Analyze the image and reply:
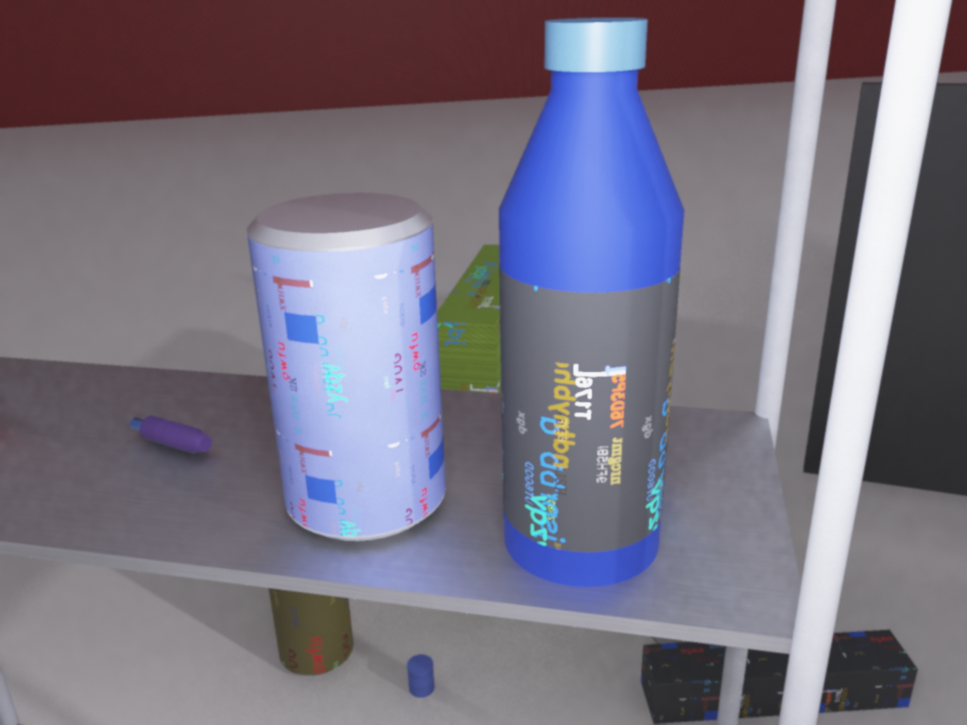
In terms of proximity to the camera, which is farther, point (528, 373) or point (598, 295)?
point (528, 373)

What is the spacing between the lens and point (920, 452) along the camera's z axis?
2.523ft

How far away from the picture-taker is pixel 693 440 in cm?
39.3

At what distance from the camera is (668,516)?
13.30 inches

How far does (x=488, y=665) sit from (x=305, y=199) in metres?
0.492

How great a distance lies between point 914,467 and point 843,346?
630 mm

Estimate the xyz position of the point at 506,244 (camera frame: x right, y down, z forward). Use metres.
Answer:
(0.007, -0.037, 0.268)

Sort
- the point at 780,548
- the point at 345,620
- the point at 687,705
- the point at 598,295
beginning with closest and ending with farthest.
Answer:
the point at 598,295 → the point at 780,548 → the point at 687,705 → the point at 345,620

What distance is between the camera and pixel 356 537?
32.3cm

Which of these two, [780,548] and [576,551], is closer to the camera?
[576,551]

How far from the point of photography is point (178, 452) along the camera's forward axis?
1.291ft

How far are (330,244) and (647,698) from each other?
1.678 ft

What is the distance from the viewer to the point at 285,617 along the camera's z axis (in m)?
0.662

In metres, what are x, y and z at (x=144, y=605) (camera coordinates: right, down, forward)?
(-0.309, 0.222, 0.774)

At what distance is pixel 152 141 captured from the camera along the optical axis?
10.216 ft

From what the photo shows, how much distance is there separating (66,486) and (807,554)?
0.987ft

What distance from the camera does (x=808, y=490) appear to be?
0.920 metres
